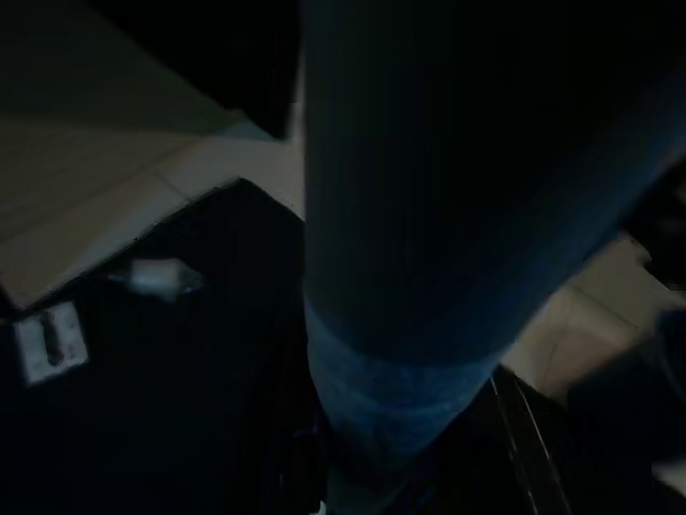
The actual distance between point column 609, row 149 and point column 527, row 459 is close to 4.8 cm.
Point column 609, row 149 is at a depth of 3.5 cm.
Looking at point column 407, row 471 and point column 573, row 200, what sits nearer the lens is point column 573, row 200.
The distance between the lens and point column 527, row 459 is 6.3 cm.
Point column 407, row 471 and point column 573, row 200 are 5.7 cm apart.
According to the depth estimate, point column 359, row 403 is 6.0 cm from the camera.
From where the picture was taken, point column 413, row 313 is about 5.1 cm away.
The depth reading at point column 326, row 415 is 6.7 cm.
